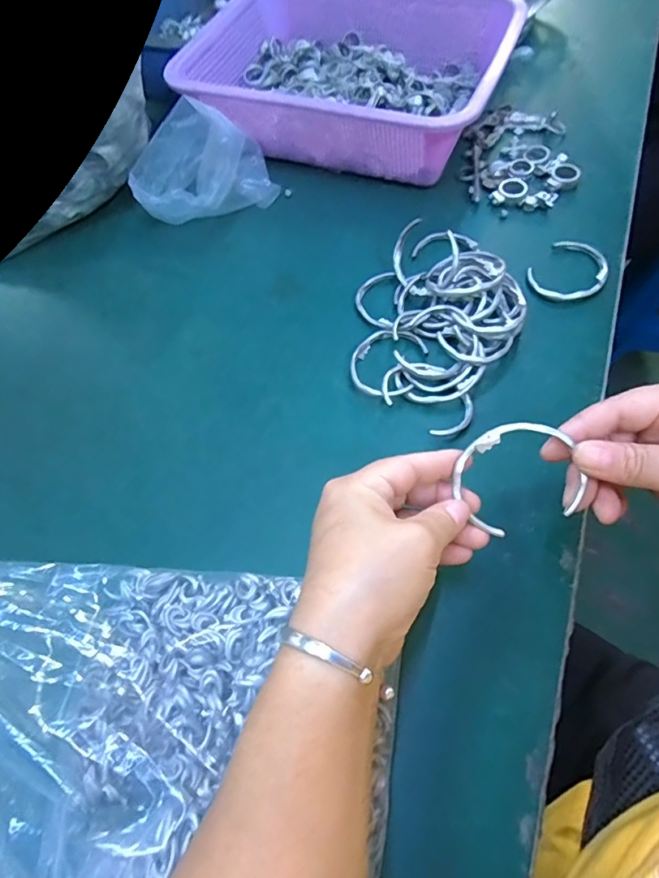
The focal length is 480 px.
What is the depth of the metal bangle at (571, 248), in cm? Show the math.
Opposite edges: (525, 272), (609, 272)
True size: about 7.0 cm
Apparent size = 609 - 525 = 84 px
Depth = focal length * true size / apparent size = 480 * 7.0 / 84 = 40.0 cm
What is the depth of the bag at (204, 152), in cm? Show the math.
Opposite edges: (160, 124), (270, 204)
True size: about 12.8 cm
Apparent size = sqrt((270 - 160)^2 + (204 - 124)^2) = 136 px
Depth = focal length * true size / apparent size = 480 * 12.8 / 136 = 45.2 cm
